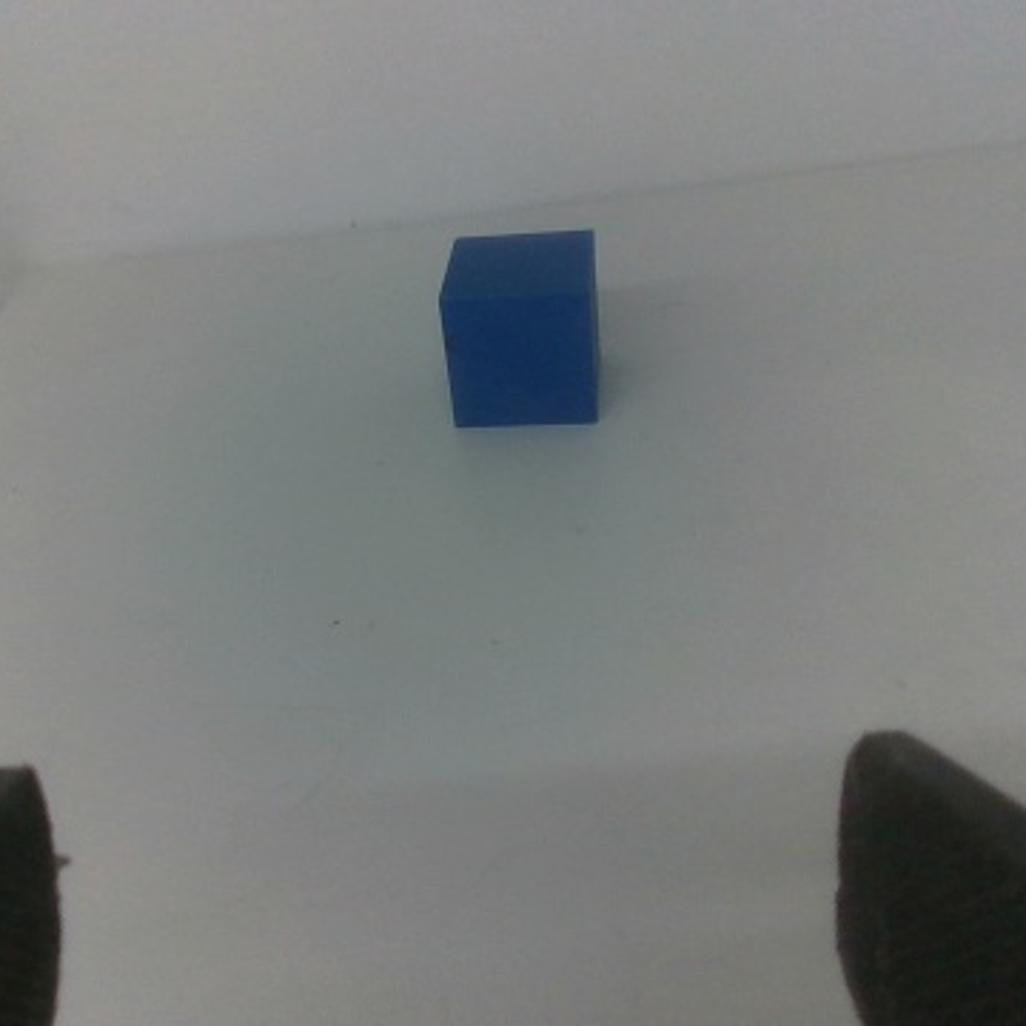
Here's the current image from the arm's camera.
- Work out how far the blue cube is from the camera's viewpoint. Answer in cm. Answer in JSON.
- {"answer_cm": 40.9}
- More than 10 centimeters wide: is that true of the blue cube? Answer in JSON.
- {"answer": false}
